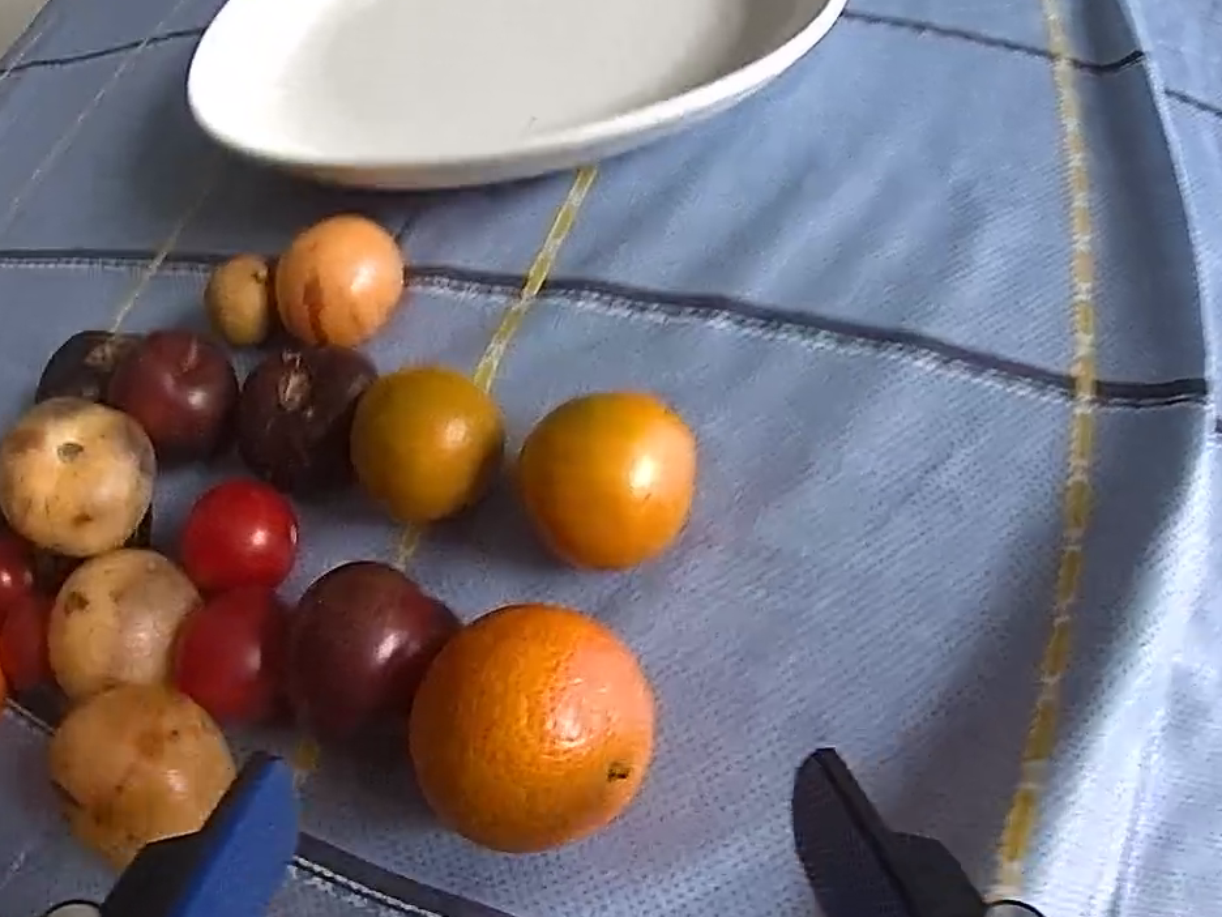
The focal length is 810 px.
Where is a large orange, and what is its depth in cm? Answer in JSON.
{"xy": [529, 726], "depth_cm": 13.4}
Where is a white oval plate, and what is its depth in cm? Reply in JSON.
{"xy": [518, 9], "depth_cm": 27.1}
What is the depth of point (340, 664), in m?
0.15
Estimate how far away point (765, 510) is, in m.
0.18
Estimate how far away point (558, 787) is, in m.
0.14
